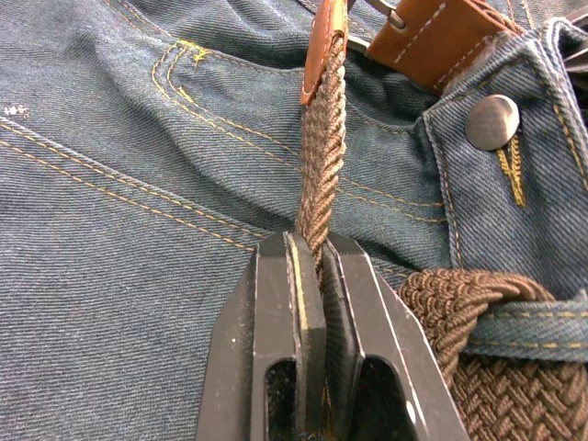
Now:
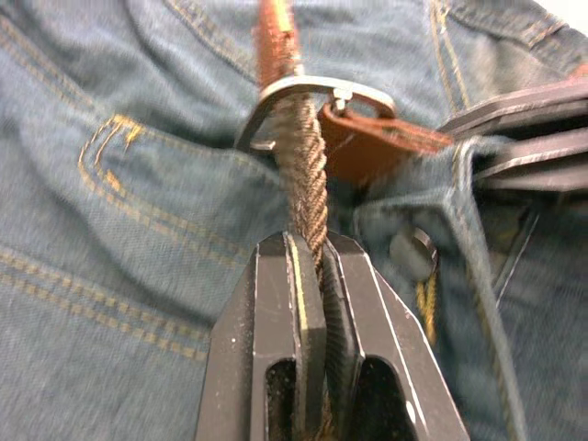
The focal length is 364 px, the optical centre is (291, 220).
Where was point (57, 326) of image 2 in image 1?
[139, 226]
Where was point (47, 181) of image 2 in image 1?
[121, 96]
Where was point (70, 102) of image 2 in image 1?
[137, 26]
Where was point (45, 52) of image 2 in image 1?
out of view
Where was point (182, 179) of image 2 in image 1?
[253, 94]
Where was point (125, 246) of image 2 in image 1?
[203, 151]
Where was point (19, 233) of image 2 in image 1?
[98, 143]
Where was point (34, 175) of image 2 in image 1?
[108, 92]
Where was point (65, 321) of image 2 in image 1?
[147, 221]
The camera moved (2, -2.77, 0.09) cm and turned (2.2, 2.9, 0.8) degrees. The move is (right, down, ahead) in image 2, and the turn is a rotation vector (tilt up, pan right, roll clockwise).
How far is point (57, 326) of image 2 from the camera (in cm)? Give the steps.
In image 1: (139, 226)
Lens distortion: small
Corrected for the turn = (139, 226) rotated by (-2.2, -2.9, -0.8) degrees = (117, 243)
Disparity in y = 243 - 326 = -83 px
Pixels from centre = 243 - 220 = 23 px
Depth = (focal length * move down - pixels from centre * move ahead) / disparity = (364 * (-2.77) - 23 * 0.09) / (-83) = (-1008.28 - 2.07) / (-83) = -1010.35 / (-83) = 12.2 cm
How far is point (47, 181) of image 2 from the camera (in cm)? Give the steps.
In image 1: (121, 96)
Lens distortion: small
Corrected for the turn = (121, 96) rotated by (-2.2, -2.9, -0.8) degrees = (99, 111)
Disparity in y = 111 - 181 = -70 px
Pixels from centre = 111 - 220 = -109 px
Depth = (focal length * move down - pixels from centre * move ahead) / disparity = (364 * (-2.77) - (-109) * 0.09) / (-70) = (-1008.28 - (-9.81)) / (-70) = -998.47 / (-70) = 14.3 cm
